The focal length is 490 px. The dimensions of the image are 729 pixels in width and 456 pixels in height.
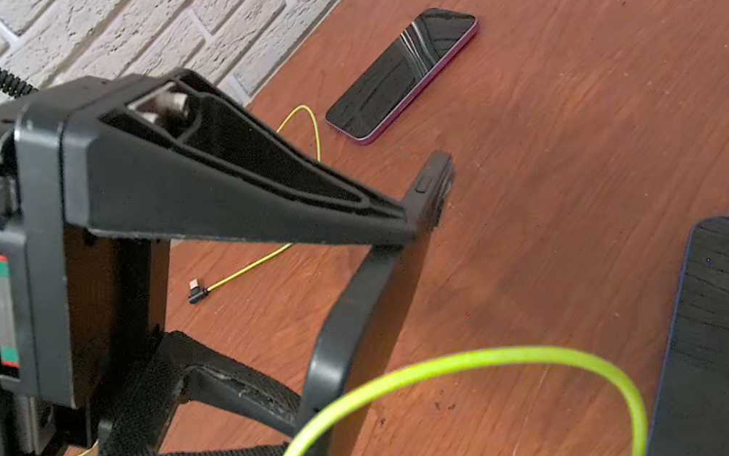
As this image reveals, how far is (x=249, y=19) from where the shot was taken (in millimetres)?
601

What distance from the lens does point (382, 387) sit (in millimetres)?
89

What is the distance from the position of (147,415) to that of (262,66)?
0.56m

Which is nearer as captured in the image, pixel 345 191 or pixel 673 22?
pixel 345 191

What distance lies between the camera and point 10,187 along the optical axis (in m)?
0.09

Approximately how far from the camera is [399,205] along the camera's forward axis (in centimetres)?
12.4

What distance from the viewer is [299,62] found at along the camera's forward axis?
55.8 centimetres

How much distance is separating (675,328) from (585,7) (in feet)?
0.83

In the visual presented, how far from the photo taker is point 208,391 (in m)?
0.15

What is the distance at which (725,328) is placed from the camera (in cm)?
25.2

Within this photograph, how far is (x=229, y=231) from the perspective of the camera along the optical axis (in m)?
0.10

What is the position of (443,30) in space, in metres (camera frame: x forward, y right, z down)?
(0.457, 0.065, -0.164)

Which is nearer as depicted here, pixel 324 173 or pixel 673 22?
pixel 324 173

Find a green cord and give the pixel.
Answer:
(478, 358)

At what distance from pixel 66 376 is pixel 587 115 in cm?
34.3

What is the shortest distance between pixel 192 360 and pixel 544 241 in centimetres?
22.9

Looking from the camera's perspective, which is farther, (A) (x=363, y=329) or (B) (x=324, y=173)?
(B) (x=324, y=173)

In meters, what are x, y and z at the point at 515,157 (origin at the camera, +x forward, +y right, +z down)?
(0.356, 0.098, -0.044)
